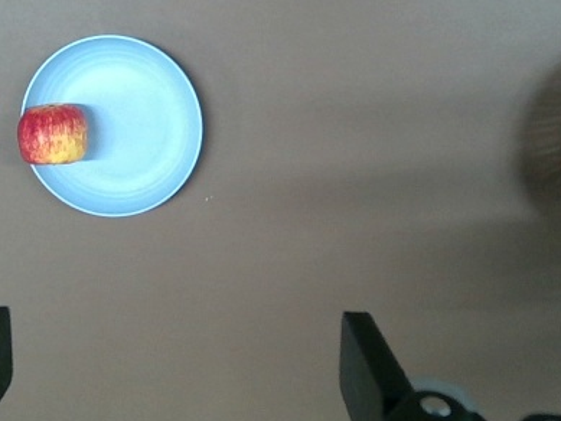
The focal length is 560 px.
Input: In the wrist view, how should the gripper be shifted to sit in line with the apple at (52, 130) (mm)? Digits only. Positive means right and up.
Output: -152, +29
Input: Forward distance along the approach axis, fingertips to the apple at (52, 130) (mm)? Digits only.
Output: 406
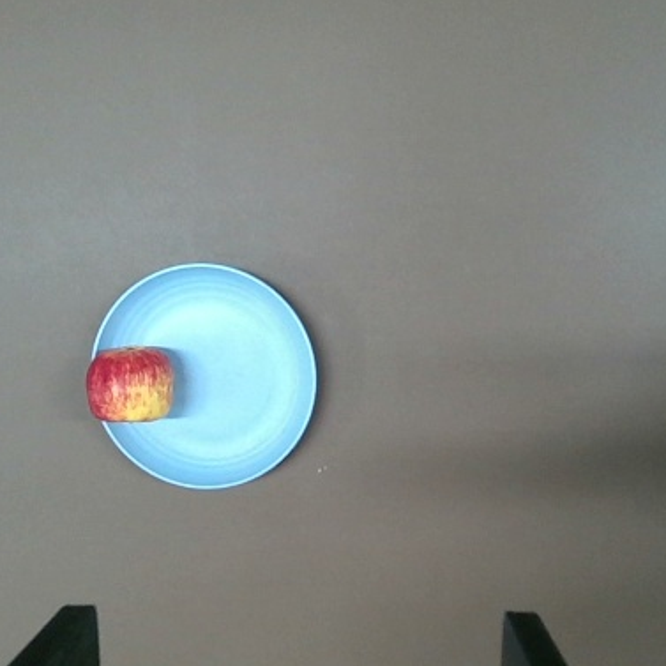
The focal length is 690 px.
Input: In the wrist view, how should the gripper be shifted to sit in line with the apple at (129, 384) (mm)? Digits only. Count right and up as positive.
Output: -166, +34
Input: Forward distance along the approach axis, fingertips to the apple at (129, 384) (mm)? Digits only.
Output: 398
